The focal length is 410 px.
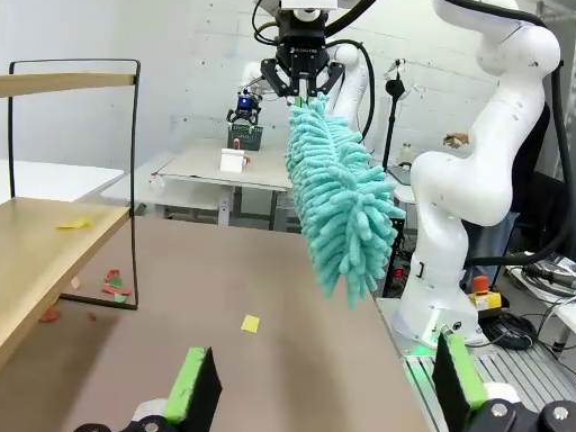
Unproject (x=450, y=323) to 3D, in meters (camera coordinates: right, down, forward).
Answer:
(0.346, 0.228, 0.804)

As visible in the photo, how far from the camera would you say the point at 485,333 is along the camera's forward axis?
0.865 metres

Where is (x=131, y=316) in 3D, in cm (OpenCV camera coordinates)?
(-23.2, 14.7, 56.1)

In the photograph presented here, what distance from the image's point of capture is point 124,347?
493 millimetres

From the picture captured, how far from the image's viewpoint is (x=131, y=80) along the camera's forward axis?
18.44 inches

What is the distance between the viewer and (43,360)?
430mm

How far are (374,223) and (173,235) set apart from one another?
2.195 ft

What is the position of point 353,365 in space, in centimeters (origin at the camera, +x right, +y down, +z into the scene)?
(8.9, 20.3, 52.7)

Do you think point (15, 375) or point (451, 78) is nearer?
point (15, 375)

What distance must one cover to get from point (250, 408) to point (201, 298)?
25.0cm

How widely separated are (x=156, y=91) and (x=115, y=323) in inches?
118.81

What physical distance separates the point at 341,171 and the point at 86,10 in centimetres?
275.3

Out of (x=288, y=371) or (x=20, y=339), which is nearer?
(x=20, y=339)

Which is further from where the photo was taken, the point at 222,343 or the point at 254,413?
the point at 222,343

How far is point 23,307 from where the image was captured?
0.909 ft

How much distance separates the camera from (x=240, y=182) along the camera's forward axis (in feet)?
5.673

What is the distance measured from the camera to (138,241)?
32.16 inches

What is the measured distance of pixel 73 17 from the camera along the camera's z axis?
2.119 metres

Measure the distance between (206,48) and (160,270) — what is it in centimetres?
285.4

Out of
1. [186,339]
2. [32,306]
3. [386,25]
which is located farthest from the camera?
[386,25]

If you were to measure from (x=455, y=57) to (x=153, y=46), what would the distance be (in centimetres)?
261.3

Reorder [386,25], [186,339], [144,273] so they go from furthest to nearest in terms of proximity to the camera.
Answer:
[386,25] → [144,273] → [186,339]

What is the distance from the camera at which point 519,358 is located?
2.598 ft
